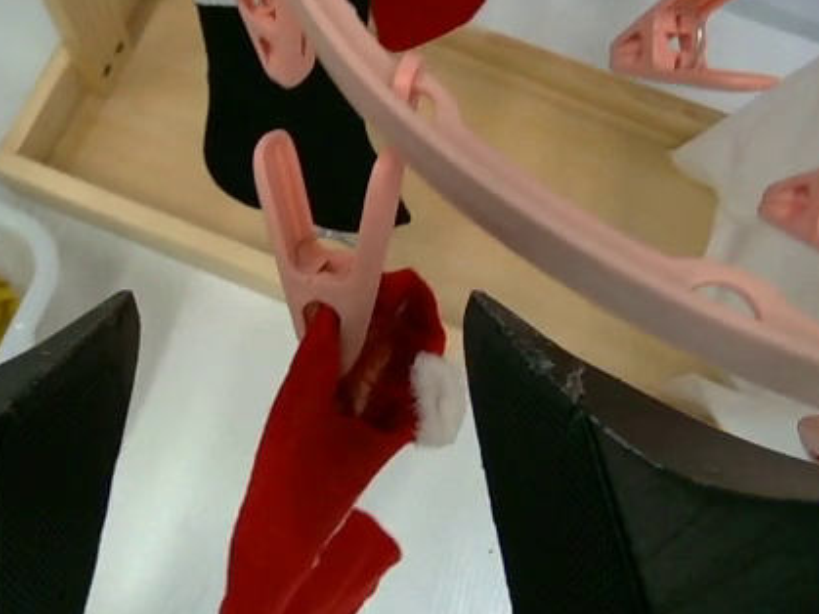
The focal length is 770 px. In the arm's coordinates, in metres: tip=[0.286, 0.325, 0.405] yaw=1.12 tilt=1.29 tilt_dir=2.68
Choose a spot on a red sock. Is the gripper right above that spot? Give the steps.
Red sock: pixel (270, 536)
Where the gripper would land: (296, 323)
Error right in the image ≈ -0.006 m
Error up in the image ≈ -0.042 m
Image right, in the arm's axes = (cos(yaw), sin(yaw)) = (cos(1.12), sin(1.12)) = (0.436, 0.900)
Image up, in the arm's axes = (-sin(yaw), cos(yaw)) = (-0.900, 0.436)
Move = error right × image right + error up × image up = -0.006 × (0.436, 0.900) + (-0.042) × (-0.900, 0.436) = (0.035, -0.024) m
New position = tip + move = (0.286, 0.325) + (0.035, -0.024) = (0.321, 0.301) m
Distance to move = √(0.035² + (-0.024)²) = 0.042 m
Lined up (within 0.02 m)? 0.042 ≥ 0.02, so no
